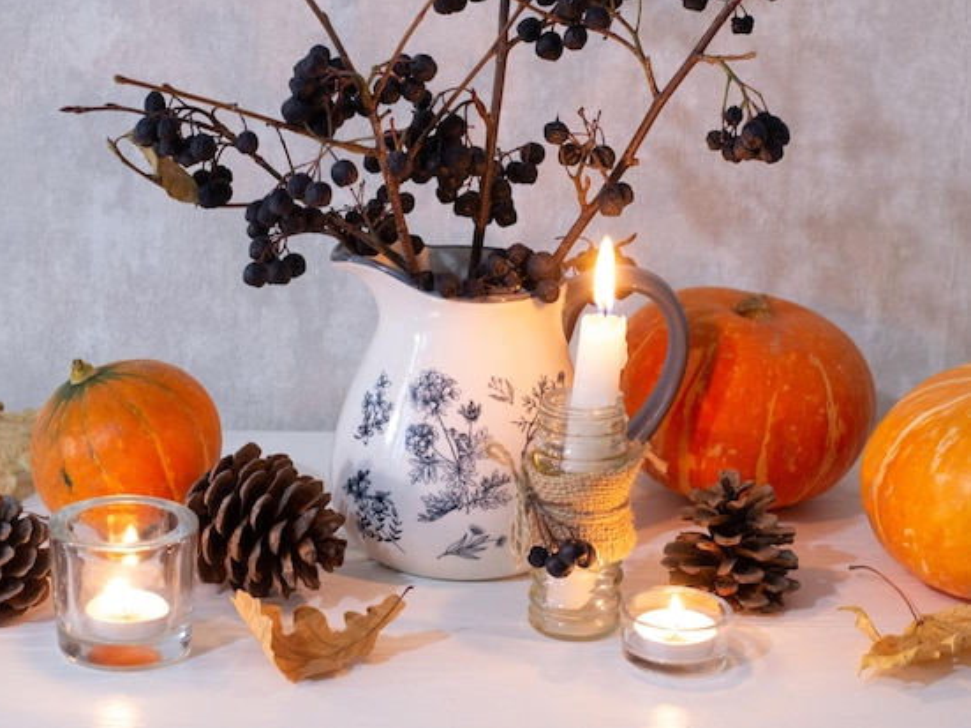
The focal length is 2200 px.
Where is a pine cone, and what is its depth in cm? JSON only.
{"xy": [263, 524], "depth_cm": 106.0}
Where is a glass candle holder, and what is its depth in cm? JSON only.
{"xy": [578, 515], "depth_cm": 102.7}
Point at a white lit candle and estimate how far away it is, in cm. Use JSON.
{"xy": [600, 342], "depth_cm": 100.9}
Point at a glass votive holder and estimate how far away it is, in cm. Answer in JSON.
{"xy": [124, 580], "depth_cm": 101.2}
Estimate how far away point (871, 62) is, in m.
1.29
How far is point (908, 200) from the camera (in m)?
1.32
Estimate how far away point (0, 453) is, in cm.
122.9
